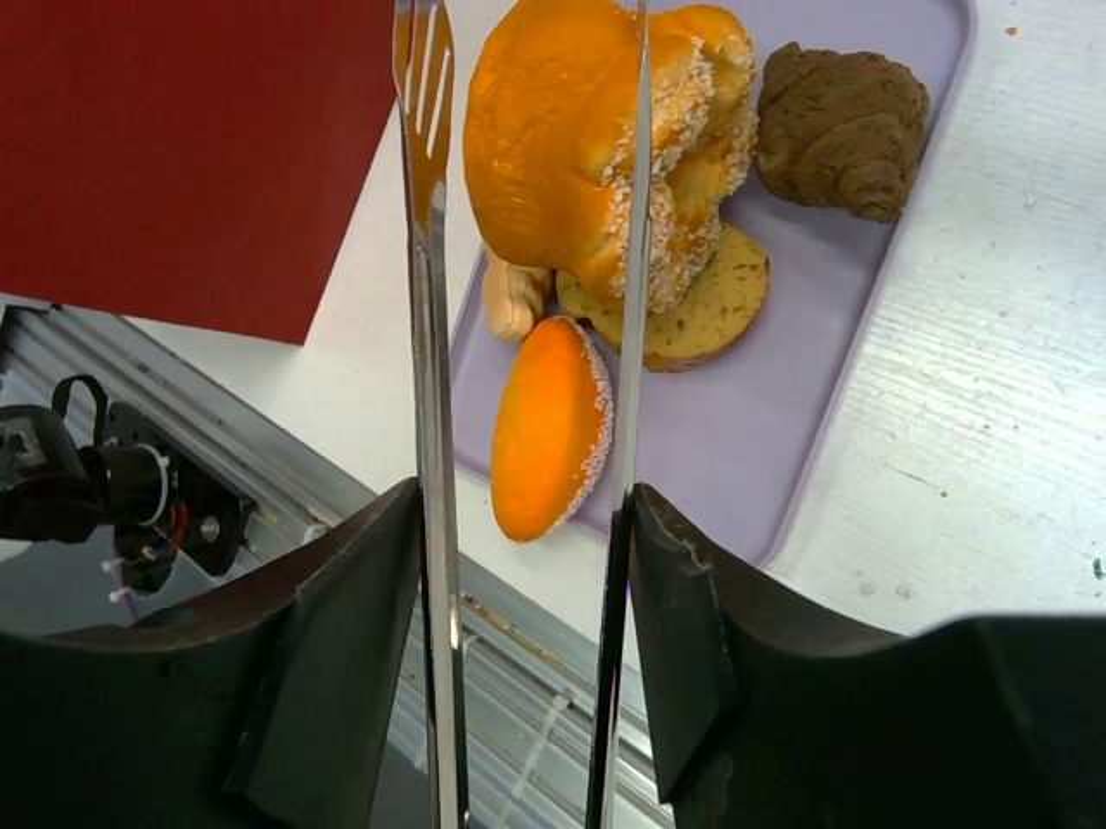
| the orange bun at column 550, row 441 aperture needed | 2.4 in. |
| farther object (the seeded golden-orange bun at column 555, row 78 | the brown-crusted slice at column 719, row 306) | The brown-crusted slice. |
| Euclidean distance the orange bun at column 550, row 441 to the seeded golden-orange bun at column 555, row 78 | 6.3 in. |
